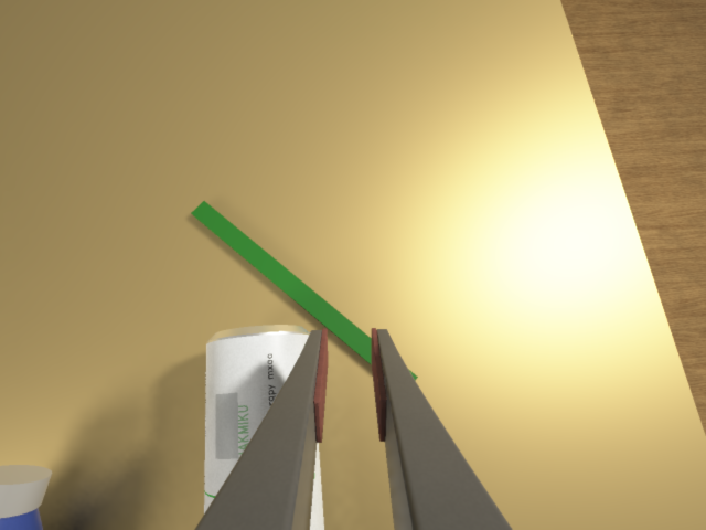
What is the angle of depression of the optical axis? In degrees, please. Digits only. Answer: 73
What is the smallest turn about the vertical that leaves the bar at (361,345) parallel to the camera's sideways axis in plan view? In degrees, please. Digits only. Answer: 39
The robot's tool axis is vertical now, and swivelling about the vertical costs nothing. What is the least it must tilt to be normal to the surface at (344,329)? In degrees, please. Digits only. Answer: 0
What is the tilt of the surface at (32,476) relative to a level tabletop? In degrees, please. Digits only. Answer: 89
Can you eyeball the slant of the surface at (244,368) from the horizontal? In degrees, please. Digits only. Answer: 5
